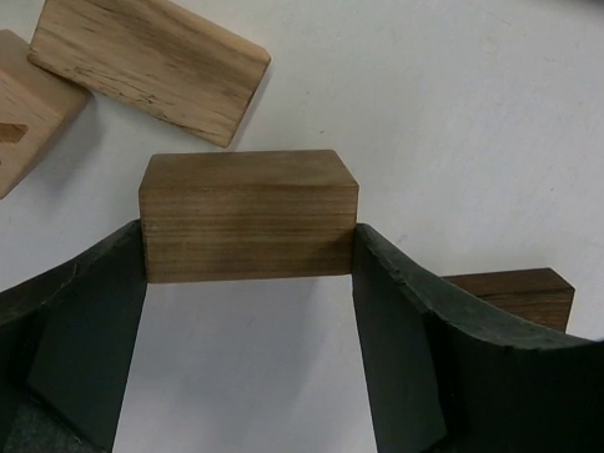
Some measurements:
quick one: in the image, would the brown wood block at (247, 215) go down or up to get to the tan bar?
up
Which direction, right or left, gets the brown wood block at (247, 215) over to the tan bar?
left
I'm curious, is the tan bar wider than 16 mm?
Yes.
